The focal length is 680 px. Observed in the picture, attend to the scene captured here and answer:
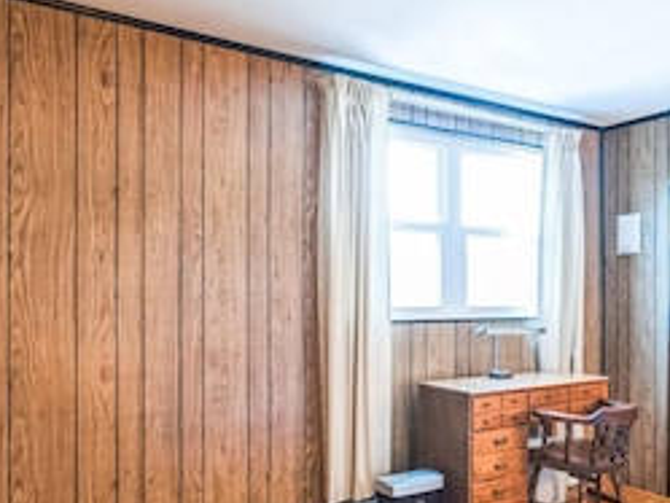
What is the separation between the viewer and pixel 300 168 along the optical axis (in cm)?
368

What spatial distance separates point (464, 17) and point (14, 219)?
2.07m

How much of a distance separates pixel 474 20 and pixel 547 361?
7.39ft

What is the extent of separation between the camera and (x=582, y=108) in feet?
14.2

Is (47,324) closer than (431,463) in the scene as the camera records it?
Yes

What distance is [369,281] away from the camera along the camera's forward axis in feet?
12.0

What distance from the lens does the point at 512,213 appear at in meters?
4.39

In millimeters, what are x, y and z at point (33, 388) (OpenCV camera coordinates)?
(-1207, 592, 3074)

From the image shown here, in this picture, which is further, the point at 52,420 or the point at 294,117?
the point at 294,117

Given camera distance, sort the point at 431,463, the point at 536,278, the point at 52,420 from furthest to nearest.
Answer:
the point at 536,278 > the point at 431,463 > the point at 52,420

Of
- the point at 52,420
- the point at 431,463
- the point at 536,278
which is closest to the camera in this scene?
the point at 52,420

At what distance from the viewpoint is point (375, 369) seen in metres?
3.61

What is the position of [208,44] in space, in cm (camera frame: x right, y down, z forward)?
(-55, -96, 351)

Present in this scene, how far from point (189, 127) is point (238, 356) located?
43.6 inches

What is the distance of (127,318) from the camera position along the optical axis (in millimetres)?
3249

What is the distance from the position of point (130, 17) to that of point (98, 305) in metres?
1.28

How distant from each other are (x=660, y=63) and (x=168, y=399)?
9.77 ft

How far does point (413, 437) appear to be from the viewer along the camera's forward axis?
386 centimetres

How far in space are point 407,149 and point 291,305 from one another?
1181 mm

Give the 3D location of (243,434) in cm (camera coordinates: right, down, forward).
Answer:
(-42, 92, 344)

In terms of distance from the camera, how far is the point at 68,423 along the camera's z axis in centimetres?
311

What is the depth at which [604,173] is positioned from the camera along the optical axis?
4.71m

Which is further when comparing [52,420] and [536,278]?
[536,278]
